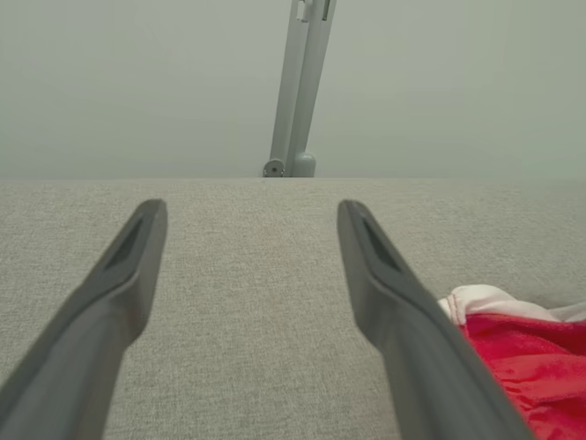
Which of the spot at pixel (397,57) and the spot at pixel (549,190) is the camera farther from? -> The more distant is the spot at pixel (397,57).
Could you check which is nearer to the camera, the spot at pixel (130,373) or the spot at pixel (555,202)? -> Pretty sure it's the spot at pixel (130,373).
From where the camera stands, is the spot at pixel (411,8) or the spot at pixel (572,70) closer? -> The spot at pixel (411,8) is closer to the camera.
